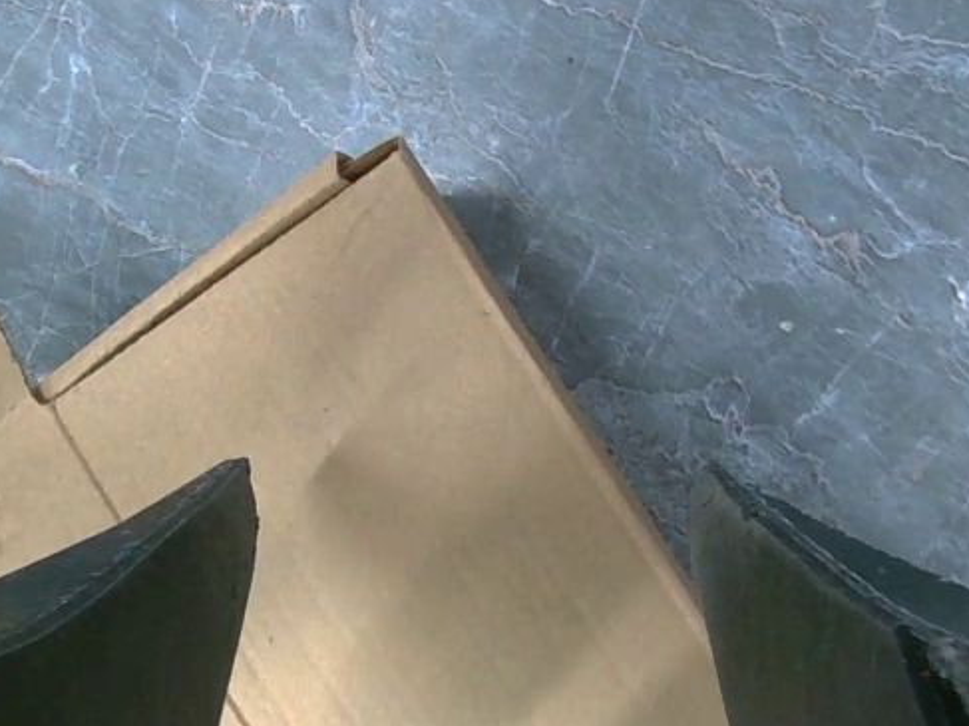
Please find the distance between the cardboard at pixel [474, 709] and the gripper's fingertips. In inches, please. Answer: 2.0
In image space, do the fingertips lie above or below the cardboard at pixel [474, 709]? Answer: above
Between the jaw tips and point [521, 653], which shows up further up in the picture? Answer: the jaw tips
